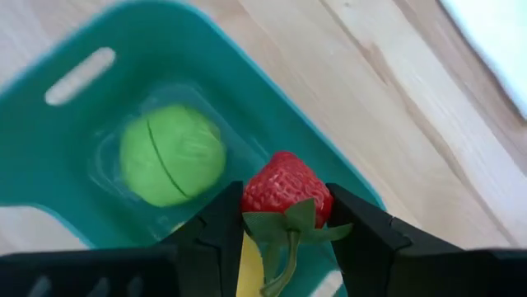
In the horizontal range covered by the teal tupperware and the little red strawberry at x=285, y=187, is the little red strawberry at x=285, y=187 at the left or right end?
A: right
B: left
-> A
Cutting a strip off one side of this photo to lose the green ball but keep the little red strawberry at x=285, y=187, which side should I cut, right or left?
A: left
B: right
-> A
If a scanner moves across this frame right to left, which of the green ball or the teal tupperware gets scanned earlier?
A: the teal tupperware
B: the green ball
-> B
